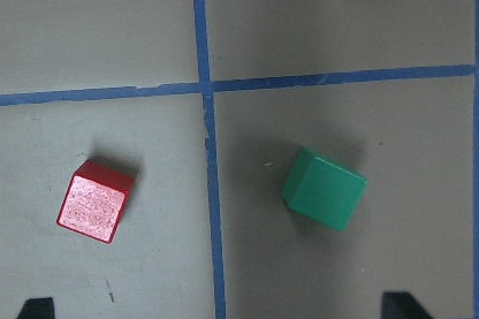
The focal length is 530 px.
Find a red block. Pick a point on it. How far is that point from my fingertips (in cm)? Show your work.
Where the fingertips would meet: at (213, 306), depth: about 16.0 cm
Red block: at (98, 190), depth: about 45.2 cm
Ahead = object depth - fingertip depth = 45.2 - 16.0 = 29.2 cm
Right of the fingertips: about -7.6 cm
Down from the fingertips: about 0.8 cm
Total distance = sqrt(ahead^2 + right^2 + down^2) = sqrt(29.2^2 + (-7.6)^2 + 0.8^2) = 30.2 cm
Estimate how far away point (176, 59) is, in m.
0.481
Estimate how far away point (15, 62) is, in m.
0.486
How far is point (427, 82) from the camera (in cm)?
47.5
